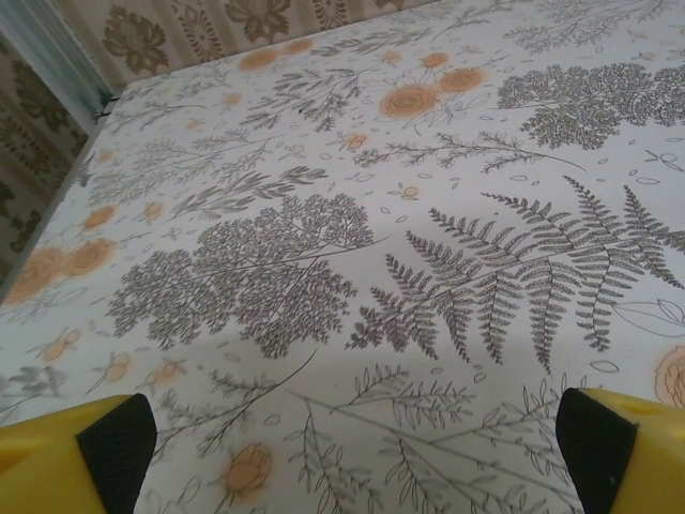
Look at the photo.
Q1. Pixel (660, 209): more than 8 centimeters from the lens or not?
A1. yes

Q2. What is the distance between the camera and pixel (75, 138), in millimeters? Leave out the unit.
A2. 455

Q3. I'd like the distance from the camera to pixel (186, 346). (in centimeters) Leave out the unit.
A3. 20.9

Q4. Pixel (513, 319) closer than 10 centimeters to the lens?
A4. no

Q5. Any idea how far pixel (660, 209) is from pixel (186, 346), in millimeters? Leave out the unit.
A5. 239

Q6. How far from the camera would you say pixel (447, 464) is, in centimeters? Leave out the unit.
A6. 15.0

